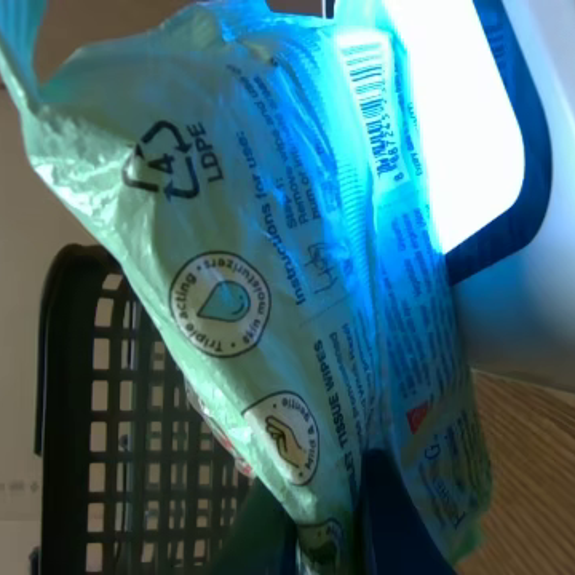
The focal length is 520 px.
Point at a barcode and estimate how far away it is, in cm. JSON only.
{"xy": [366, 58], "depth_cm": 9.0}
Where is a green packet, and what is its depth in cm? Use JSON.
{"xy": [224, 142], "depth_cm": 6.9}
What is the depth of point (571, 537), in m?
0.160
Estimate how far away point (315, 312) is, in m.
0.073
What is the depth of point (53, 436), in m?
0.449
